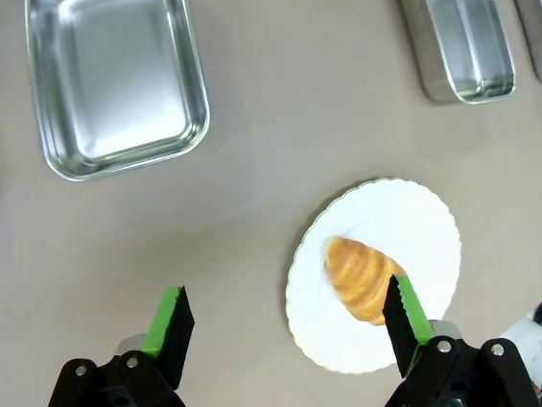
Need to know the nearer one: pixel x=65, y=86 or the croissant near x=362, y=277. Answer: pixel x=65, y=86
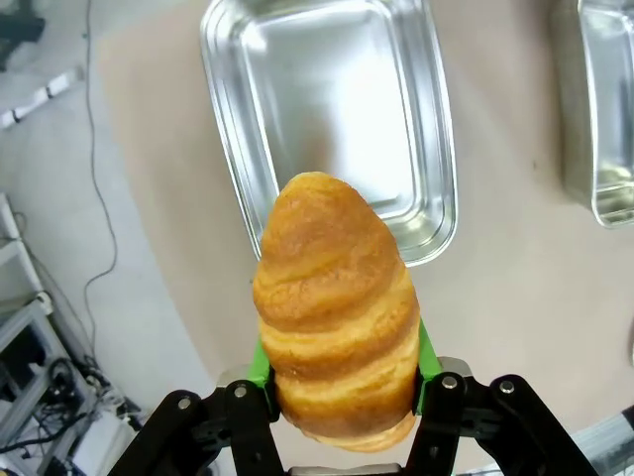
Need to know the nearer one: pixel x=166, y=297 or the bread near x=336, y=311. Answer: bread near x=336, y=311
